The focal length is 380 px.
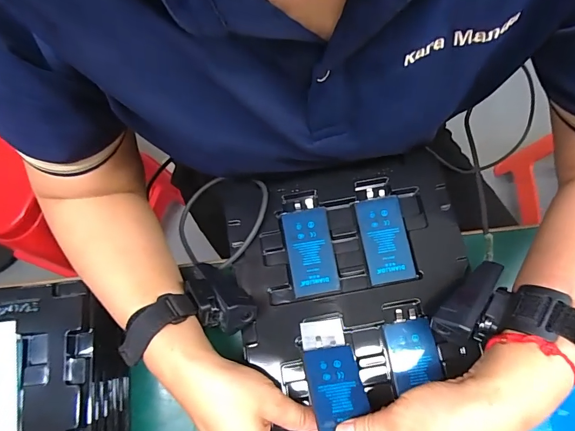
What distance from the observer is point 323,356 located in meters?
0.307

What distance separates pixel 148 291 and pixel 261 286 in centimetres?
9.9

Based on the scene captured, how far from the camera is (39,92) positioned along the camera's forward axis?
24.6cm

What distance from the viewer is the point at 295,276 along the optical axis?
0.355 m

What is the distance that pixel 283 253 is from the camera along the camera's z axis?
36.3 centimetres

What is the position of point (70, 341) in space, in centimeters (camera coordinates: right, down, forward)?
(-17.9, 10.5, 31.5)

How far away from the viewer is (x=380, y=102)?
0.263m

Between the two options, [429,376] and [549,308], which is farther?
[429,376]

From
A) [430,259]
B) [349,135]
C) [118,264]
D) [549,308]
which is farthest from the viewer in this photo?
[430,259]

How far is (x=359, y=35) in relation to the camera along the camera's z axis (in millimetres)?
209

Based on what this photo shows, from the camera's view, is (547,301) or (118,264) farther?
(118,264)

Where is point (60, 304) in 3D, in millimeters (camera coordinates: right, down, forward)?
(-190, 77, 323)

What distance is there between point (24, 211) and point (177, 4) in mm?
722

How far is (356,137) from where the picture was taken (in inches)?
11.42

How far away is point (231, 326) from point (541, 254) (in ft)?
0.812

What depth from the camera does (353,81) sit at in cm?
24.1

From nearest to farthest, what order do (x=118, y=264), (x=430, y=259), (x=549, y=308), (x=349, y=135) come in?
(x=549, y=308) < (x=349, y=135) < (x=118, y=264) < (x=430, y=259)

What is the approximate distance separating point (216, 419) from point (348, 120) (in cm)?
23.3

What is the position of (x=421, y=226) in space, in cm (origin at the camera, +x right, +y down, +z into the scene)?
(13.2, 1.2, 36.0)

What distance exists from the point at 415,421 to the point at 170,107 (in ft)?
0.815

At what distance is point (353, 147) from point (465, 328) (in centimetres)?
16.2

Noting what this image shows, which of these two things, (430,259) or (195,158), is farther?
(430,259)

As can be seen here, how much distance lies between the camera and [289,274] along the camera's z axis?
13.91 inches
